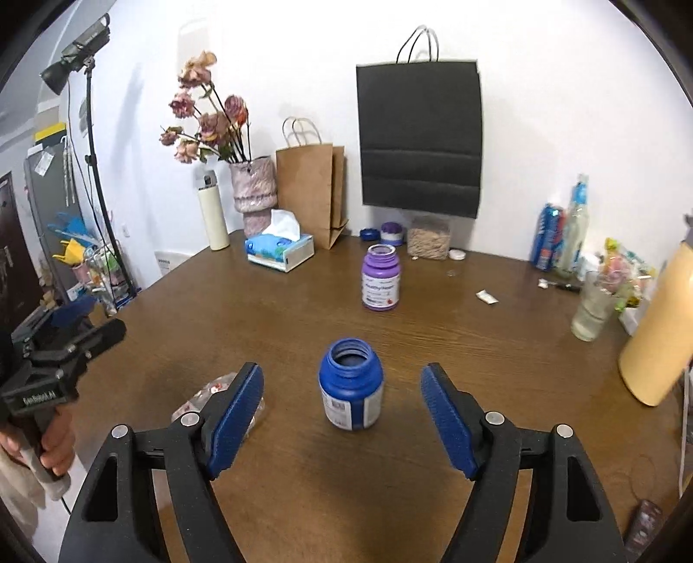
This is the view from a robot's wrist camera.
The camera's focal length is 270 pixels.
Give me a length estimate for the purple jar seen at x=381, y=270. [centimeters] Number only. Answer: 10.9
